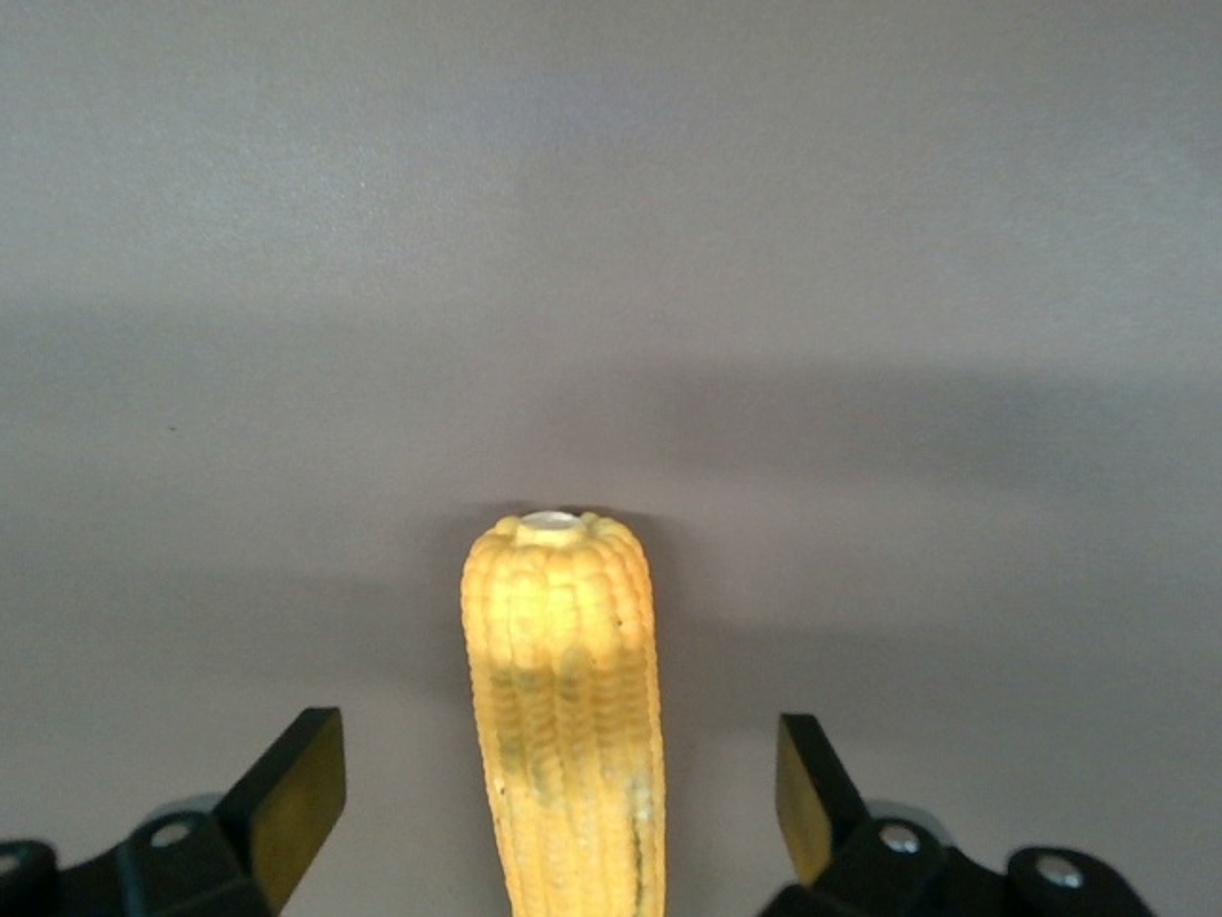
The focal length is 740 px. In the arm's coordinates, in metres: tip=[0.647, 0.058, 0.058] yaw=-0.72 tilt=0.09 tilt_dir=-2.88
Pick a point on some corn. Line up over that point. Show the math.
Corn: pixel (558, 669)
Where the gripper would land: (573, 699)
Error right in the picture: about -0.003 m
Error up in the picture: about 0.008 m
Picture right, in the arm's axes = (cos(yaw), sin(yaw)) = (cos(-0.72), sin(-0.72)) = (0.752, -0.659)
Picture up, in the arm's axes = (-sin(yaw), cos(yaw)) = (0.659, 0.752)
Move = error right * picture right + error up * picture up = -0.003 * (0.752, -0.659) + 0.008 * (0.659, 0.752) = (0.003, 0.008) m
New position = tip + move = (0.647, 0.058) + (0.003, 0.008) = (0.650, 0.066) m
Length of the move = sqrt(0.003^2 + 0.008^2) = 0.009 m
Lined up before the move (within 0.02 m)? 0.009 < 0.02, so yes
